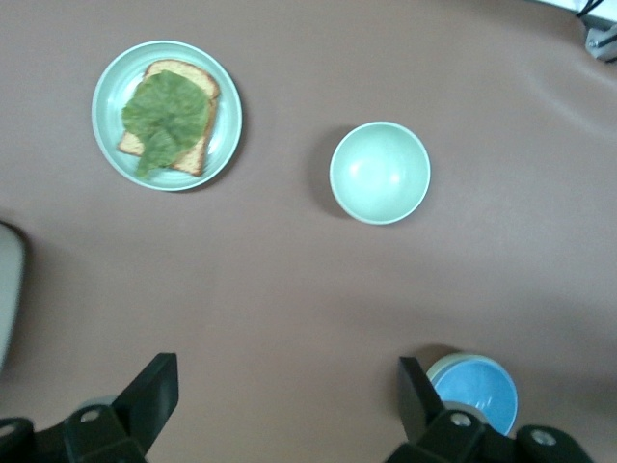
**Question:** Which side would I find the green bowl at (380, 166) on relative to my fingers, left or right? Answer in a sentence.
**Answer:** The green bowl at (380, 166) is positioned to the gripper's right.

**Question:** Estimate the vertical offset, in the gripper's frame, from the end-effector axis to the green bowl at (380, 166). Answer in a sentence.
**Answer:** For the arm to point straight at the green bowl at (380, 166), its up/down shift in the end effector's frame is 12.9 centimeters up.

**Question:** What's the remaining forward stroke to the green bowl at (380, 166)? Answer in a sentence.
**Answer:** Measured along the approach axis, the fingertips are short of the green bowl at (380, 166) by 38.8 centimeters.

